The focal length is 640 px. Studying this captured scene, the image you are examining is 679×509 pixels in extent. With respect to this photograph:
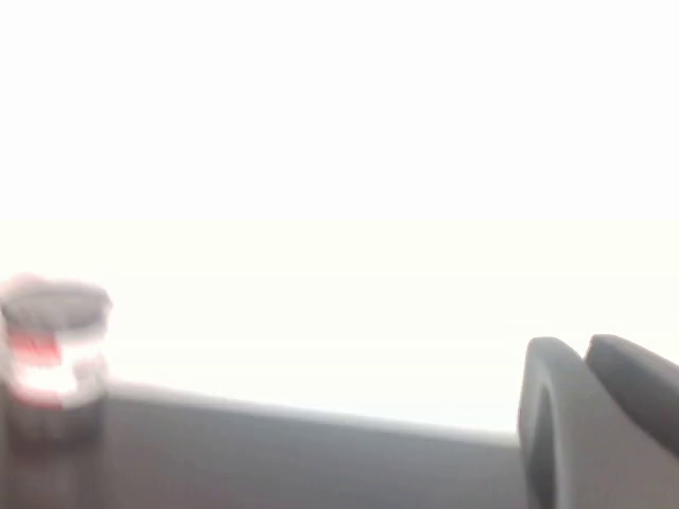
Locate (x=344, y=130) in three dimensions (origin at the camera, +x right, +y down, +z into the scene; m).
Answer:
(0.012, -0.112, 0.544)

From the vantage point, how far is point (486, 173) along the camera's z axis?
1.775 feet

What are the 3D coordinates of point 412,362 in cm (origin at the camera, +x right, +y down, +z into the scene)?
(7.6, 9.3, 59.0)

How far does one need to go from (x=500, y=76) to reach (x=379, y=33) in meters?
0.10

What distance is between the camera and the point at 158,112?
56.0cm

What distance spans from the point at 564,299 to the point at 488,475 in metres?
0.17

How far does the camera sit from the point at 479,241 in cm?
55.7

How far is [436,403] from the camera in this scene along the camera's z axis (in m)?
0.60

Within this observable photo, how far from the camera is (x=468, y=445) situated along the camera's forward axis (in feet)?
1.88

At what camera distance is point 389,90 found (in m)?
0.53

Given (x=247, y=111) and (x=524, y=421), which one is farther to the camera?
(x=247, y=111)

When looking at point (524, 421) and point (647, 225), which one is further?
point (647, 225)

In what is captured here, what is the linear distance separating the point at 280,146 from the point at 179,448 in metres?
0.26

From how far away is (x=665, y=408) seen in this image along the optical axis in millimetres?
94

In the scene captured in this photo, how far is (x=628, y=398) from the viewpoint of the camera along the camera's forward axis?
9.8 centimetres

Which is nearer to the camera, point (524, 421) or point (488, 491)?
point (524, 421)

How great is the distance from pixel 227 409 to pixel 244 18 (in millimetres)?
336

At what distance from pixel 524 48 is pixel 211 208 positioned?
29.6 centimetres

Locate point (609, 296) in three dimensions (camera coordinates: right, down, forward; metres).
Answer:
(0.243, 0.030, 0.560)

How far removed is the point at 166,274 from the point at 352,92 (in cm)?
23.7

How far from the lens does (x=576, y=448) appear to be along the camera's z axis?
0.08 meters
